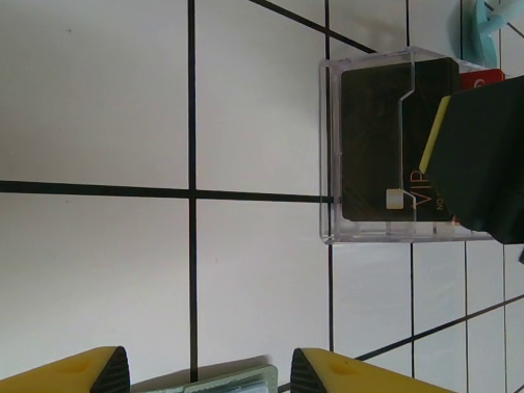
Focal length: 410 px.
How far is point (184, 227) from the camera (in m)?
0.178
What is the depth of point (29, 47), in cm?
14.0
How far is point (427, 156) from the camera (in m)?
0.184
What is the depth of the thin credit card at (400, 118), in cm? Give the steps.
Actual size ≈ 8.3 cm
Opposite edges: (400, 63), (400, 220)
Size in pixels = 220 - 63 = 157 px
Depth = focal length × actual size / size in pixels = 410 × 8.3 / 157 = 21.7 cm
